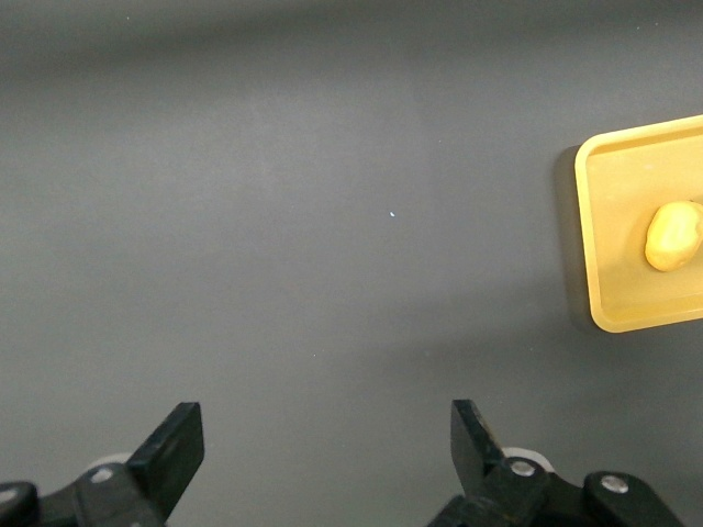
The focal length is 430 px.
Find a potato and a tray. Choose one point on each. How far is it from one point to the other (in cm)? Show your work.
Potato: pixel (673, 235), depth: about 53.3 cm
Tray: pixel (604, 236), depth: about 56.9 cm
Difference in the image plane: about 6.7 cm
Depth difference = 56.9 - 53.3 = 3.6 cm
Distance = sqrt(difference in the image plane^2 + depth difference^2) = sqrt(6.7^2 + 3.6^2) = 7.6 cm
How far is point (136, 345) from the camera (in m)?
0.598
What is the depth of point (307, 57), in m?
0.547
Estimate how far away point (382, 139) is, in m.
0.560
